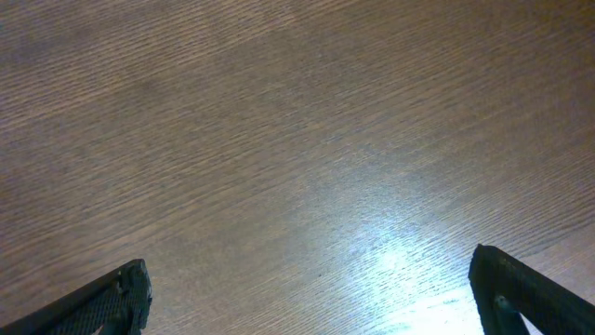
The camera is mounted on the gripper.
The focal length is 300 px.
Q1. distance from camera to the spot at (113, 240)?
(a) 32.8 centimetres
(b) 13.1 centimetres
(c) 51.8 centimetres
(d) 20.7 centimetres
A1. (d) 20.7 centimetres

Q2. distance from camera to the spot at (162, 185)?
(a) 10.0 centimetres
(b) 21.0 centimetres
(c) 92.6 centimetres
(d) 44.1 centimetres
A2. (b) 21.0 centimetres

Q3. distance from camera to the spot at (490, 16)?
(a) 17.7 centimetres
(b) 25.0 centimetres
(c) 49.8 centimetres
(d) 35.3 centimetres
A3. (b) 25.0 centimetres

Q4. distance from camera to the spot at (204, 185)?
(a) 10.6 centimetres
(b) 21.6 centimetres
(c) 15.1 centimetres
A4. (b) 21.6 centimetres

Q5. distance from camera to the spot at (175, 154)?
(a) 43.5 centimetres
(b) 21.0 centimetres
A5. (b) 21.0 centimetres

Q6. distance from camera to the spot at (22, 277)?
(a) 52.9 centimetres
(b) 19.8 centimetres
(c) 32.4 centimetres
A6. (b) 19.8 centimetres

